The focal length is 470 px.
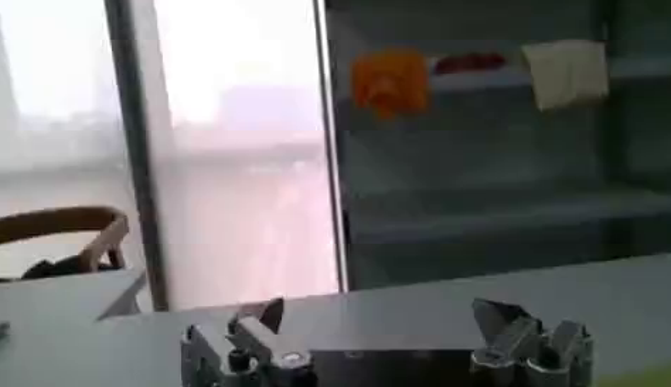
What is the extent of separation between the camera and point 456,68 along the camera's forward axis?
49.30 inches

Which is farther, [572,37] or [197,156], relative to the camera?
[197,156]

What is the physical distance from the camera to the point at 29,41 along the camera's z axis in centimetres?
165.9

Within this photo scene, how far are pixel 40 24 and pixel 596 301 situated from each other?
1.879 metres

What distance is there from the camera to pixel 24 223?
5.380 feet

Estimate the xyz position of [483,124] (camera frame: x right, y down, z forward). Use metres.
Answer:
(0.484, -0.227, 1.510)

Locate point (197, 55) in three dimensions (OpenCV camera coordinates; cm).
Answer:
(-48.6, -48.4, 166.1)

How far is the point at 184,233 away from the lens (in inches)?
69.64

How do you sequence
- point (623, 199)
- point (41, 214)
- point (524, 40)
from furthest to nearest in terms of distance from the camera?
point (41, 214)
point (524, 40)
point (623, 199)

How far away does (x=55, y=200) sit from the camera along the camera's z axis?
175.5 centimetres

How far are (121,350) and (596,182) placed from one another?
1434mm

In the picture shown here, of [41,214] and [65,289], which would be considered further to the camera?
[41,214]

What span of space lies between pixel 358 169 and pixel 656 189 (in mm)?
877

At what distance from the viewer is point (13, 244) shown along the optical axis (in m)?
1.677

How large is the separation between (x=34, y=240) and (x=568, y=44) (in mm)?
1822

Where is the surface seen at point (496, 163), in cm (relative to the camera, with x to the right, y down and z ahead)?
(53.5, -9.9, 153.6)

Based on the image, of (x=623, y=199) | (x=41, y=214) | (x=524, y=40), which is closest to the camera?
(x=623, y=199)

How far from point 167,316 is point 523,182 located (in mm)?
1256

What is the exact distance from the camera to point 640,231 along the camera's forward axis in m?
1.533

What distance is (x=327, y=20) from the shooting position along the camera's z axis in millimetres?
1003

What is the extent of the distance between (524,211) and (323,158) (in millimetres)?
758

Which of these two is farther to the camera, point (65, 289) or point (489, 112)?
point (489, 112)

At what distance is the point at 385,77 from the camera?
1095mm
